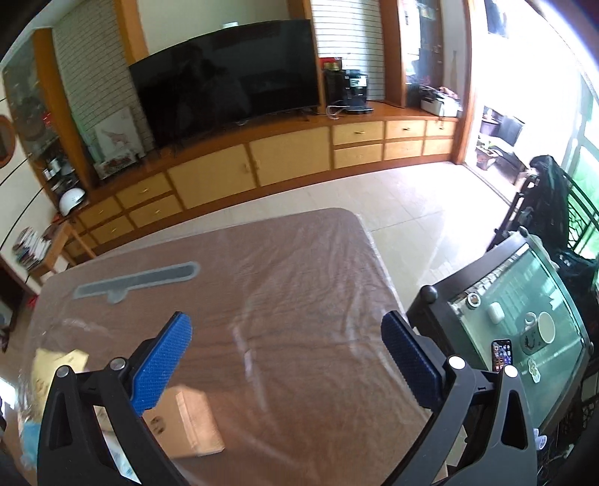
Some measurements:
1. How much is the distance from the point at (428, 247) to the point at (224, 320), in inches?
52.7 inches
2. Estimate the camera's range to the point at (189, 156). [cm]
134.0 centimetres
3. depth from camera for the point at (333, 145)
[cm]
152.7 centimetres
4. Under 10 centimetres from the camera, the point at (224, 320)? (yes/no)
No
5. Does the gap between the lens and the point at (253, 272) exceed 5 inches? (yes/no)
Yes
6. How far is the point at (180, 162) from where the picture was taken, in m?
1.340 metres
